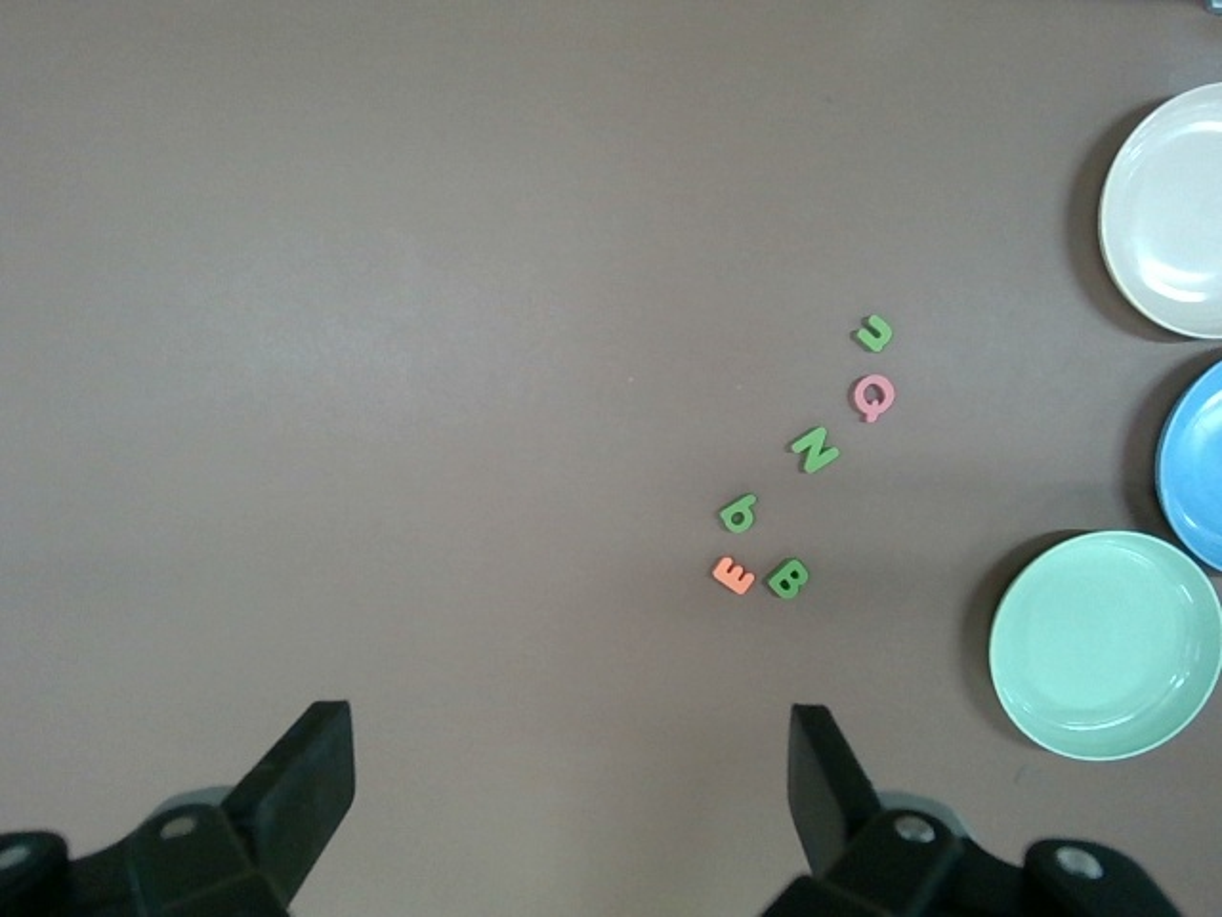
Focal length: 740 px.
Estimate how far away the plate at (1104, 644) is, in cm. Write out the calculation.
Physical span ≈ 19.6 cm
Edges: (1105, 532), (1105, 759)
Span in the image = 759 - 532 = 227 px
Distance from the camera = focal length · physical span / span in the image = 740 · 19.6 / 227 = 63.9 cm
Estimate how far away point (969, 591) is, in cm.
63.6
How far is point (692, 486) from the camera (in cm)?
62.4
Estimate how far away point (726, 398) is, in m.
0.618
